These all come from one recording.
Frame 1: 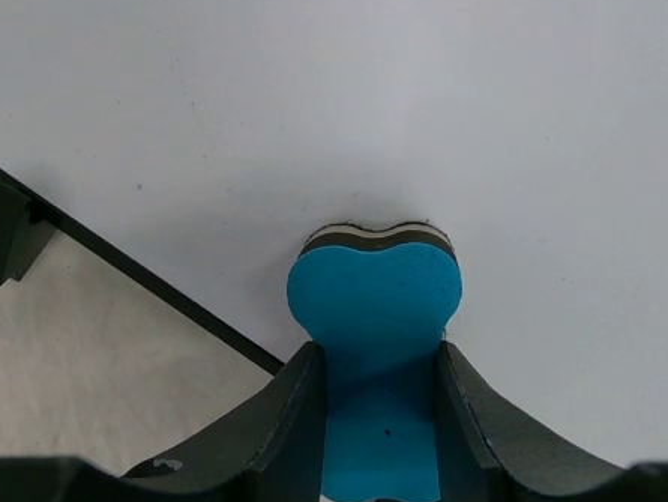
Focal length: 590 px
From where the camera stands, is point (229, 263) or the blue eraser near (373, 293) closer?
the blue eraser near (373, 293)
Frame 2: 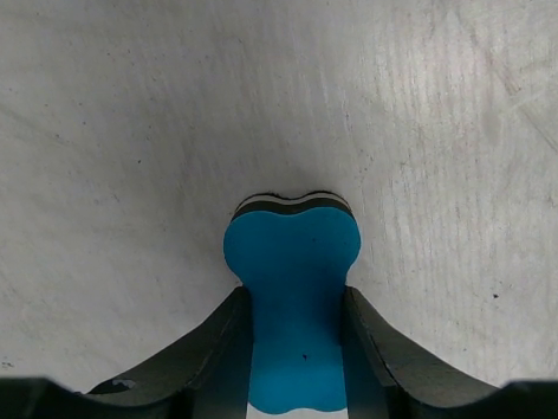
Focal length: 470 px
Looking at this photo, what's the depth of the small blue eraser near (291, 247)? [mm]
134 millimetres
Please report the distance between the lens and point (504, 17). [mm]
127 millimetres
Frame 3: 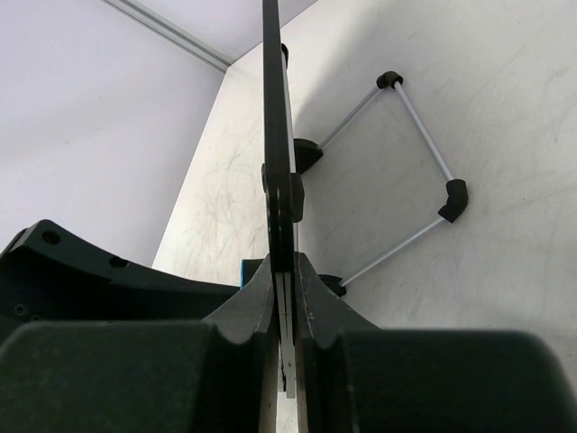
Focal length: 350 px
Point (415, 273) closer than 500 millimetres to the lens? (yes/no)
yes
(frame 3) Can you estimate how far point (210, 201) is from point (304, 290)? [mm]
510 millimetres
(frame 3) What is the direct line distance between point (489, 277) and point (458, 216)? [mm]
42 millimetres
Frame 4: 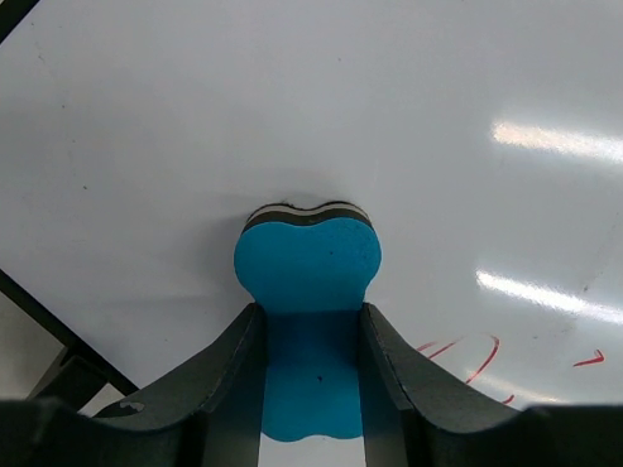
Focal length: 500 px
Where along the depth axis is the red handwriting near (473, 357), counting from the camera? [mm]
159 millimetres
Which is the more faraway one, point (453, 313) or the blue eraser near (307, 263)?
point (453, 313)
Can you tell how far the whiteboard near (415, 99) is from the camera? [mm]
134 millimetres
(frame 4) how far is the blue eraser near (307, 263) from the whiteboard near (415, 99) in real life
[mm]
53 millimetres
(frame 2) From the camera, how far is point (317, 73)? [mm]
135 millimetres
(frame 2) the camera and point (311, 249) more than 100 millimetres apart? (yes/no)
yes
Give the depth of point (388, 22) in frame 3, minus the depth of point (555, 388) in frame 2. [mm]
309 millimetres
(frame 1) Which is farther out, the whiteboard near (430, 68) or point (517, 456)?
the whiteboard near (430, 68)
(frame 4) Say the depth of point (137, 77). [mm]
134 millimetres
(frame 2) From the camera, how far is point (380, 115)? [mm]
138 millimetres
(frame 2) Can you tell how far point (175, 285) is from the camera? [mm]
161 millimetres
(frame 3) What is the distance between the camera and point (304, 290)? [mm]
100 millimetres
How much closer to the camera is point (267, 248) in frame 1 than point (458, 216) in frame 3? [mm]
53 millimetres
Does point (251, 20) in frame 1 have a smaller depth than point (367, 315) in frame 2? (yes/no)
no
